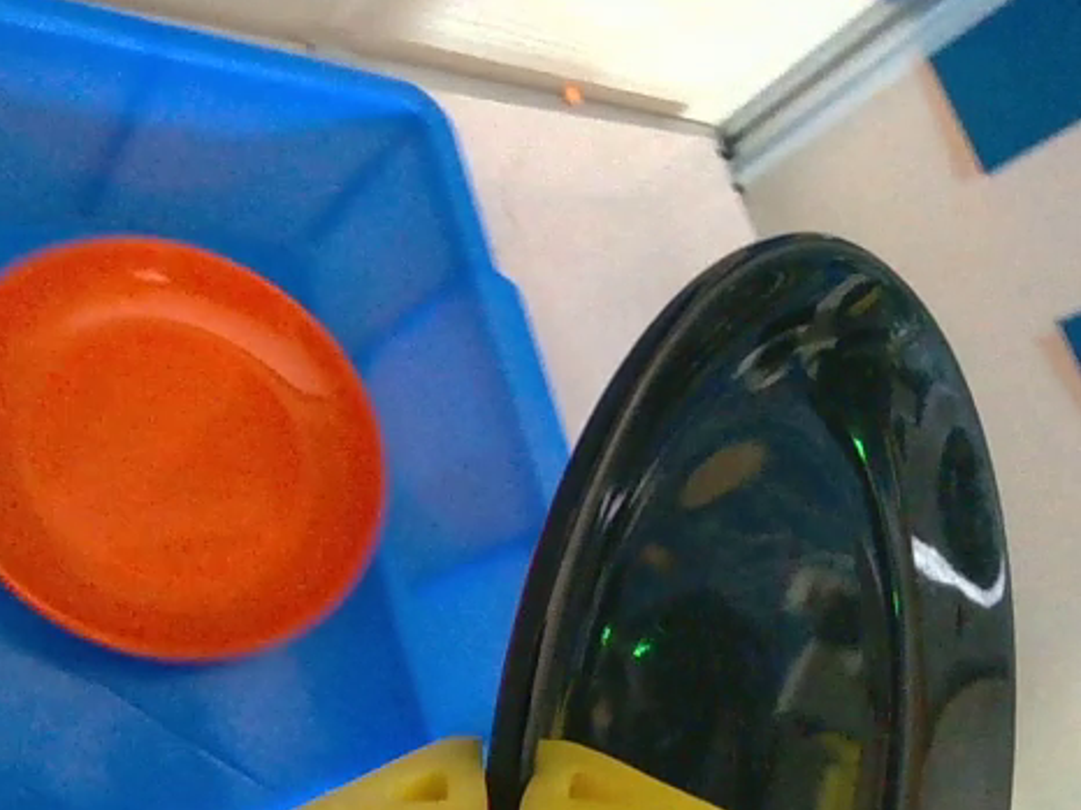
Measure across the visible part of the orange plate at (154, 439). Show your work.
Real size ≈ 14.7 cm
Edges: (132, 241), (196, 660)
Size in the image = √((196 − 132)² + (660 − 241)²) = 424 px
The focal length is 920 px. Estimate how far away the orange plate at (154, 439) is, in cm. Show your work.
Distance = focal length × real size / size in the image = 920 × 14.7 / 424 = 31.9 cm
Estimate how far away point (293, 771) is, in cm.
30.4
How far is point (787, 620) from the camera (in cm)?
16.2
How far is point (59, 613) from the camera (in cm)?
25.9
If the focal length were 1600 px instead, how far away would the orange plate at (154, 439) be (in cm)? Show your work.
Distance = focal length × real size / size in the image = 1600 × 14.7 / 424 = 55.5 cm
